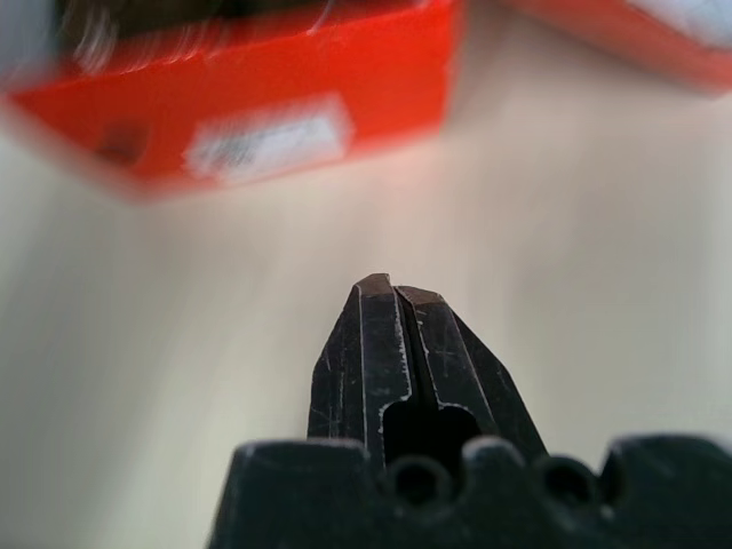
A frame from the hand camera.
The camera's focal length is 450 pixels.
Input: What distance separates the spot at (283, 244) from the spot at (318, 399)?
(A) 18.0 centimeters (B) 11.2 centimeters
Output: B
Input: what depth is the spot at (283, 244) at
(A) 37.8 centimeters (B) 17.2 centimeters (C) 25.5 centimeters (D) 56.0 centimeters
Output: B
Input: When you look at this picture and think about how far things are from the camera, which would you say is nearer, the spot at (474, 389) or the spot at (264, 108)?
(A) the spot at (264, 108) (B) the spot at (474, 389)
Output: B
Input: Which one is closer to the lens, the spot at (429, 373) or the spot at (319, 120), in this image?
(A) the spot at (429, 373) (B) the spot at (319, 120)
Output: A
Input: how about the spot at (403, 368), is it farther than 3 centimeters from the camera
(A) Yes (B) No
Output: A
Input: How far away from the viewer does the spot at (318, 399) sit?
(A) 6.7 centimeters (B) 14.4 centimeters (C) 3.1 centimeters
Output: A
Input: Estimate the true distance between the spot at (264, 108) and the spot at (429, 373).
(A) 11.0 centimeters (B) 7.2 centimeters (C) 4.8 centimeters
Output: A
